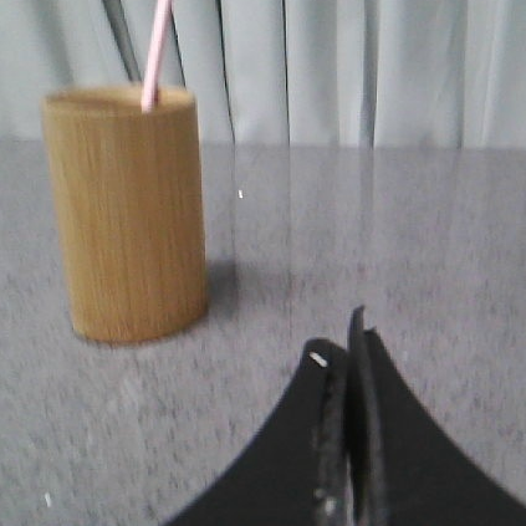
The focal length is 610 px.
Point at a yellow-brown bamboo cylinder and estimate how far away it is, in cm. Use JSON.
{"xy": [126, 168], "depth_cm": 31.4}
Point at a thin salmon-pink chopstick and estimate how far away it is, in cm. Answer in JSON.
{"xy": [158, 46], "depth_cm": 37.5}
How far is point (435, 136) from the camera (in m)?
0.778
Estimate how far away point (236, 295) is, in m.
0.404
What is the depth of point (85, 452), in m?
0.270
